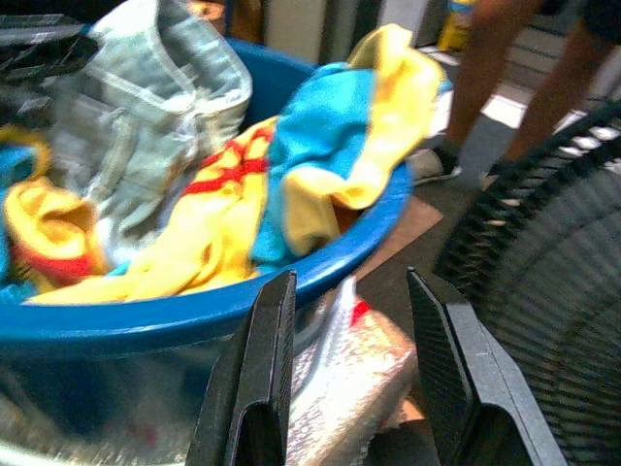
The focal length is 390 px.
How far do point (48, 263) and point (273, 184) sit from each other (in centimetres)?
13.3

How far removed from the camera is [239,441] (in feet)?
0.225

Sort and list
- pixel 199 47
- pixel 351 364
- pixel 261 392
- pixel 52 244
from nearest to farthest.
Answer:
pixel 261 392
pixel 52 244
pixel 199 47
pixel 351 364

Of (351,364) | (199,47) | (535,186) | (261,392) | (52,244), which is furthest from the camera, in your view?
(351,364)

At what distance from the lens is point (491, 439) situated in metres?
0.071

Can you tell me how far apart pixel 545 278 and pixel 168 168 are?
26.6cm

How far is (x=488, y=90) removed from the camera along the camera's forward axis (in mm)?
1030

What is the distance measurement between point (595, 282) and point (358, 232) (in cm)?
16.6

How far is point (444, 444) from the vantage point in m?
0.078

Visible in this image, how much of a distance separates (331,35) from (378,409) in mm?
919

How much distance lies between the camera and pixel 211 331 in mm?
124

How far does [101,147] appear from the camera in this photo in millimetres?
263

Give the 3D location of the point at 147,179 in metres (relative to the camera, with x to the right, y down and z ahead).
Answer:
(-0.116, -0.035, 0.281)

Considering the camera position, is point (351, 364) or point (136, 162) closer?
point (136, 162)

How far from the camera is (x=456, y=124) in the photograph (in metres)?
1.121

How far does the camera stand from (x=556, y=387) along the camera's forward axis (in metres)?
0.250

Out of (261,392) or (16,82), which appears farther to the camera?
(16,82)

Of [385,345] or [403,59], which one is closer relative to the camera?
[403,59]

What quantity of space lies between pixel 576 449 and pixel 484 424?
24.1cm

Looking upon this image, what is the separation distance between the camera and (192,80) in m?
0.343

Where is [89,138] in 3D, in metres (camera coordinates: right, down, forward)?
(-0.144, -0.059, 0.258)

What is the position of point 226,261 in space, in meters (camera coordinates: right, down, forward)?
(-0.052, 0.021, 0.250)

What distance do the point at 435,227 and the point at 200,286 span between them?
937mm
